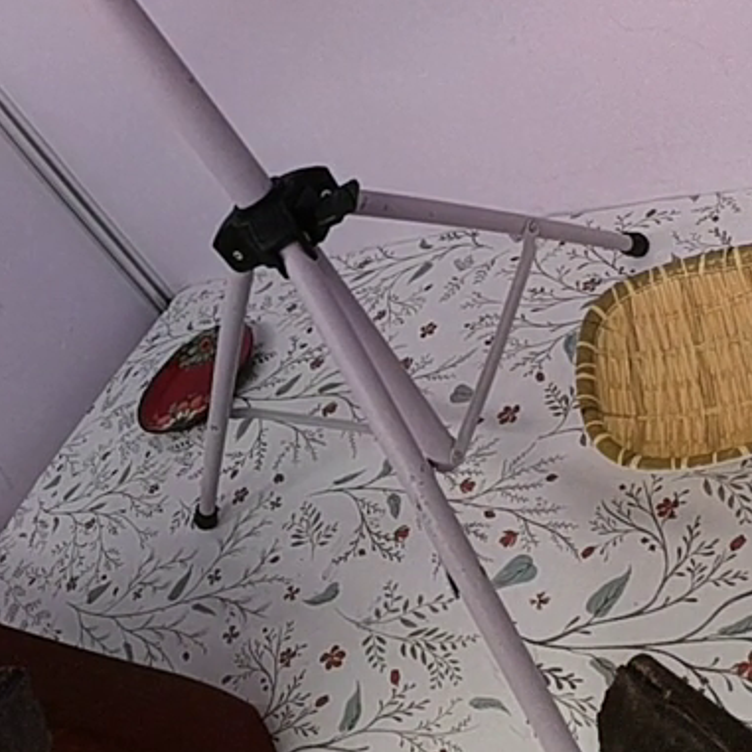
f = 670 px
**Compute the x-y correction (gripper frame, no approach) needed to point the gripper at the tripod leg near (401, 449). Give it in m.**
0.032 metres right and 0.050 metres down

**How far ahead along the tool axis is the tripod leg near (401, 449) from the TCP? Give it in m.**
0.154 metres

